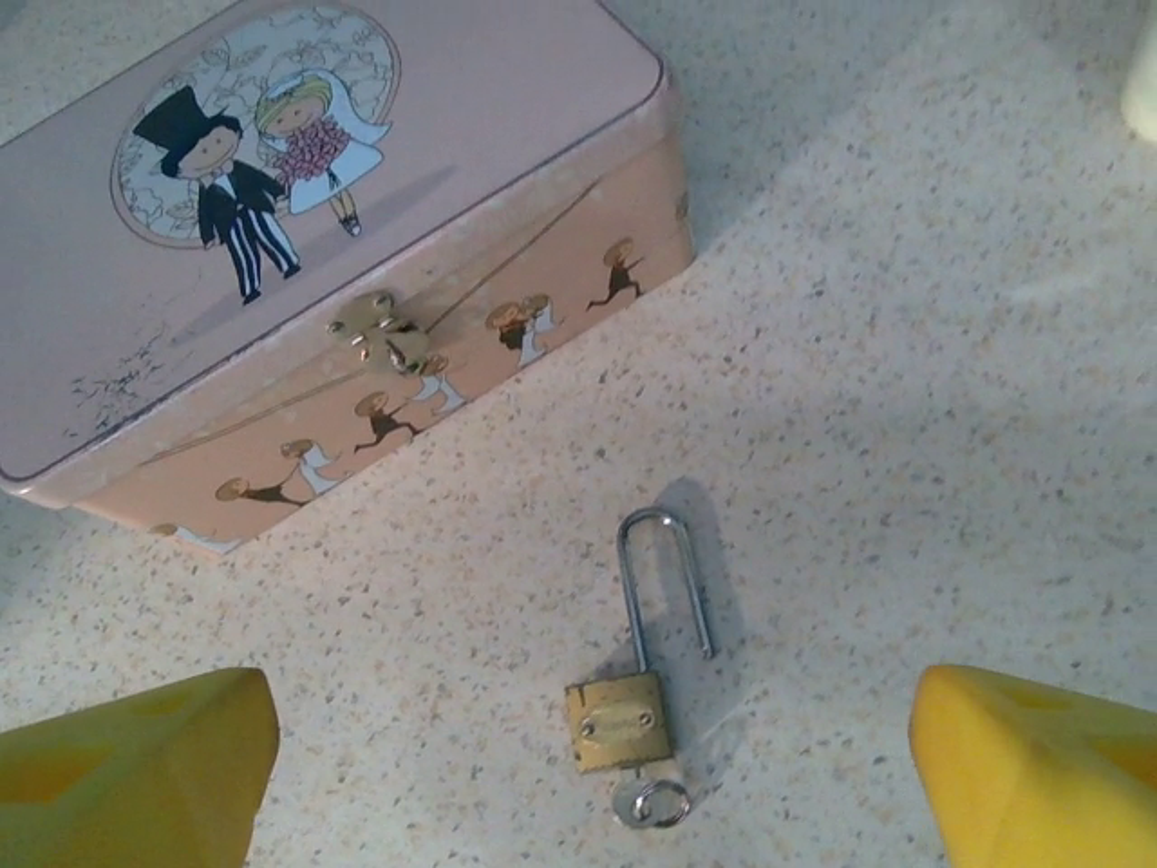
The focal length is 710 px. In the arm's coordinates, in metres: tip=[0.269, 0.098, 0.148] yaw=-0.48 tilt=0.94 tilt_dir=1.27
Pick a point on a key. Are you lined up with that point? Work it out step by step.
Key: at (651, 798)
Spot straight below the gripper: (698, 752)
Offset right in the image ≈ -0.015 m
Offset up in the image ≈ -0.012 m
Image right, in the arm's axes = (cos(yaw), sin(yaw)) = (cos(-0.48), sin(-0.48)) = (0.887, -0.462)
Image up, in the arm's axes = (-sin(yaw), cos(yaw)) = (0.462, 0.887)
Move = offset right · image right + offset up · image up = -0.015 · (0.887, -0.462) + (-0.012) · (0.462, 0.887) = (-0.019, -0.004) m
Goal = tip + move = (0.269, 0.098) + (-0.019, -0.004) = (0.250, 0.094) m
Distance to move = √((-0.019)² + (-0.004)²) = 0.019 m
Lined up (within 0.02 m)? 0.019 < 0.02, so yes
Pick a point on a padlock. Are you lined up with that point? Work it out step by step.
Padlock: at (619, 720)
Spot straight below the gripper: (698, 752)
Offset right in the image ≈ -0.022 m
Offset up in the image ≈ 0.009 m
Image right, in the arm's axes = (cos(yaw), sin(yaw)) = (cos(-0.48), sin(-0.48)) = (0.887, -0.462)
Image up, in the arm's axes = (-sin(yaw), cos(yaw)) = (0.462, 0.887)
Move = offset right · image right + offset up · image up = -0.022 · (0.887, -0.462) + 0.009 · (0.462, 0.887) = (-0.015, 0.018) m
Goal = tip + move = (0.269, 0.098) + (-0.015, 0.018) = (0.254, 0.116) m
Distance to move = √((-0.015)² + 0.018²) = 0.023 m
Lined up (within 0.02 m)? 0.023 ≥ 0.02, so no
